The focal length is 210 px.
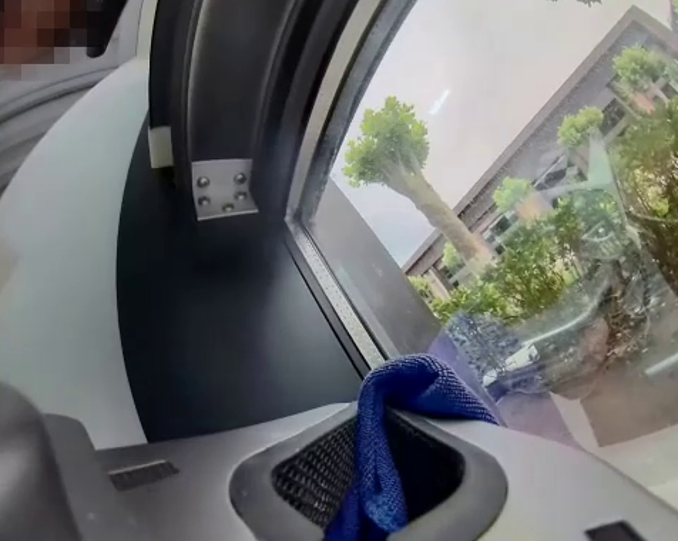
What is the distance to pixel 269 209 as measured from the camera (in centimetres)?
16.6

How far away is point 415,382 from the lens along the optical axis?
7.8 cm

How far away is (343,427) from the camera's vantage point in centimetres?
7.9

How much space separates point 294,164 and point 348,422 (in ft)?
0.517

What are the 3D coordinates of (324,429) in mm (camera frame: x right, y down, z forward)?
(-8, 62, 72)

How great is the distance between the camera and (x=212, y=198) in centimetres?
15.8

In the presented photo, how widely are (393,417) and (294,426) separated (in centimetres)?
4.3

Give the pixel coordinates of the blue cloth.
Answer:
[372, 489]

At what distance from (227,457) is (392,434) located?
6.9 cm

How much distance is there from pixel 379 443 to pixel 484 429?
0.154 feet

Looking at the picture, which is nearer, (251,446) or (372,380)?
(251,446)

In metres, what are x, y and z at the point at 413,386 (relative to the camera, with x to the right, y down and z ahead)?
(0.031, 0.049, 0.079)

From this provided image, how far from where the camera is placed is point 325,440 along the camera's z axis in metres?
0.069

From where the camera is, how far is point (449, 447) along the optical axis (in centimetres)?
5.0

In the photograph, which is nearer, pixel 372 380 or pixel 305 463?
pixel 305 463

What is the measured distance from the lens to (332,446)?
7.1 cm

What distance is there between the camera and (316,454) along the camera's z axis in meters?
0.063
